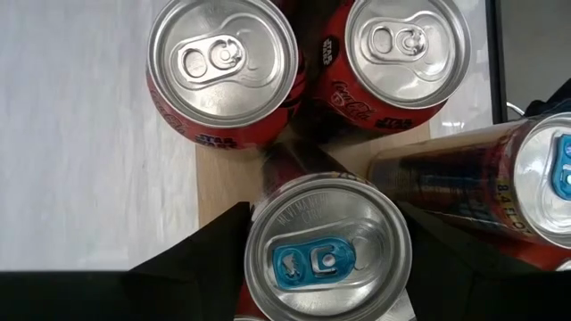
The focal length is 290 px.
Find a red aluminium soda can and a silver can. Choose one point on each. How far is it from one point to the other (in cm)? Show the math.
Red aluminium soda can: pixel (227, 68), depth: about 10.6 cm
Silver can: pixel (327, 259), depth: about 8.5 cm
Gap across the image: about 7.2 cm
Depth gap = 10.6 - 8.5 = 2.1 cm
Total distance = sqrt(gap across the image^2 + depth gap^2) = sqrt(7.2^2 + 2.1^2) = 7.5 cm
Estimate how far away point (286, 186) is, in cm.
8.6
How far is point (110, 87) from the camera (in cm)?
25.9
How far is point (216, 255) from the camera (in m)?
0.067
